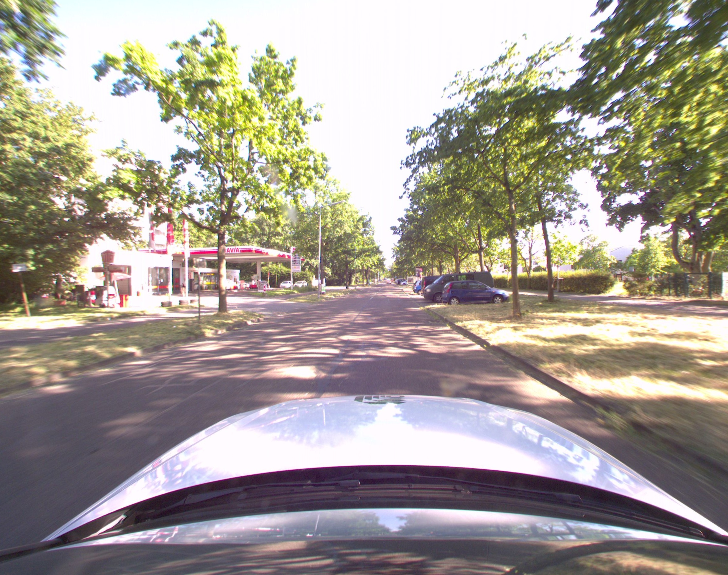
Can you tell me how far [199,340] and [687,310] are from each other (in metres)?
18.3

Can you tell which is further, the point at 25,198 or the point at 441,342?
the point at 25,198

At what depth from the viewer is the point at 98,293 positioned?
2040 cm

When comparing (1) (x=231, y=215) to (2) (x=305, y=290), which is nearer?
(1) (x=231, y=215)

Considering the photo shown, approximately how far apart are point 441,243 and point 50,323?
126 ft

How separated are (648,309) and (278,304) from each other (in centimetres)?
2103

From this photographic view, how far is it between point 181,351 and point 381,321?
21.2ft

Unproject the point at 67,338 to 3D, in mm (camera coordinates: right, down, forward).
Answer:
(-9036, 1518, 9769)

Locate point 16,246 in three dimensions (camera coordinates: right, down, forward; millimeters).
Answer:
(-16312, -1927, 15016)

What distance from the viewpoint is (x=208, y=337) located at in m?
10.4

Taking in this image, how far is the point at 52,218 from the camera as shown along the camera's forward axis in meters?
15.6

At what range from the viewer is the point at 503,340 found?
23.1ft

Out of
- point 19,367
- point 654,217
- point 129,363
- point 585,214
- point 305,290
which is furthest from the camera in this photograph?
point 305,290

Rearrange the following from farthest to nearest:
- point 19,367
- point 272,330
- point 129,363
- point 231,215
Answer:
1. point 231,215
2. point 272,330
3. point 129,363
4. point 19,367

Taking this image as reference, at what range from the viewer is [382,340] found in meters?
8.07

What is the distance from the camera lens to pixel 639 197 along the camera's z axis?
71.6 ft

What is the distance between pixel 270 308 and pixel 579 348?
18127mm

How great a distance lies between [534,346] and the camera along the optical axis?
6.36 m

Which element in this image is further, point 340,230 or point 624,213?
point 340,230

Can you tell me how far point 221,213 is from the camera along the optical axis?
14412mm

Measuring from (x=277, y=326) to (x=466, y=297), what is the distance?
34.7 ft

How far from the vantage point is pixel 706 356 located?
5.16 metres

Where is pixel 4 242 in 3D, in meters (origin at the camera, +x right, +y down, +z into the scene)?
(-17.02, -2.12, 15.15)
